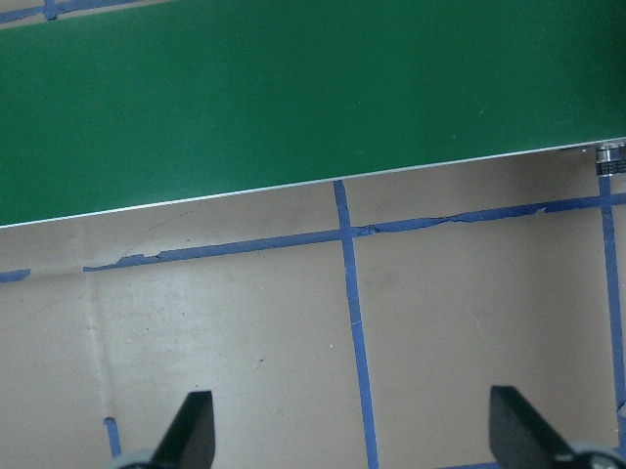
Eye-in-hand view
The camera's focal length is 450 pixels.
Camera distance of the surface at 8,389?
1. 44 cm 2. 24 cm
1
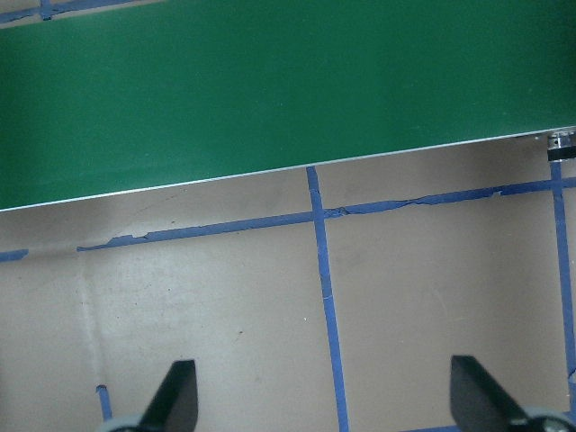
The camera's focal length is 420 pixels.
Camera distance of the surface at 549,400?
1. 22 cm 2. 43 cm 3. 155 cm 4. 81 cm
2
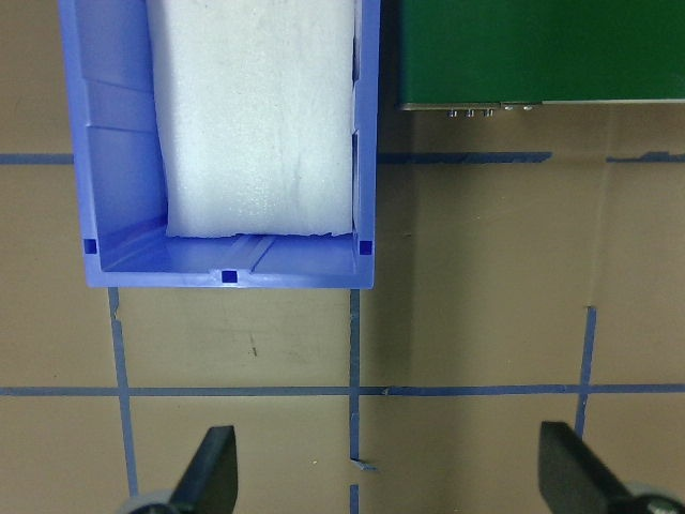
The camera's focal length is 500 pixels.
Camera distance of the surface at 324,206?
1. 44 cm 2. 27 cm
1
